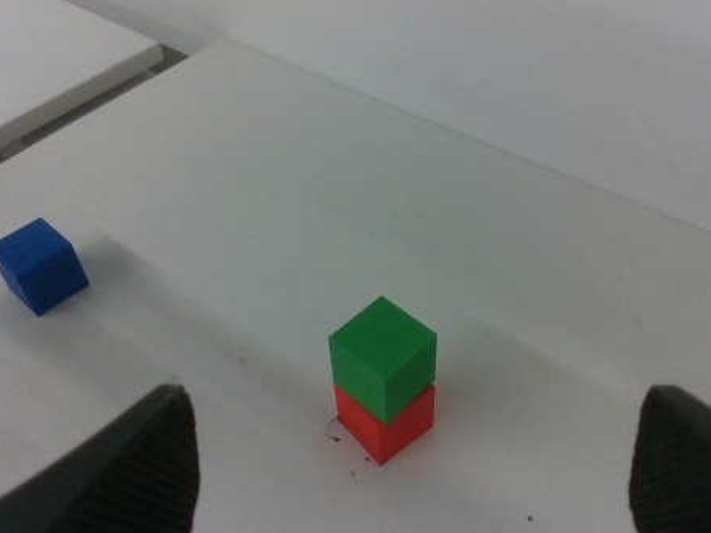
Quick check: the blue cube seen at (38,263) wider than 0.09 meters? no
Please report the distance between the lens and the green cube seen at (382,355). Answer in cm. 44.0 centimeters
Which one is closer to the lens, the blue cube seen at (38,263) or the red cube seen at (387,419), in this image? the red cube
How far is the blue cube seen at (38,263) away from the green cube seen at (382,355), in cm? 30.5 centimeters
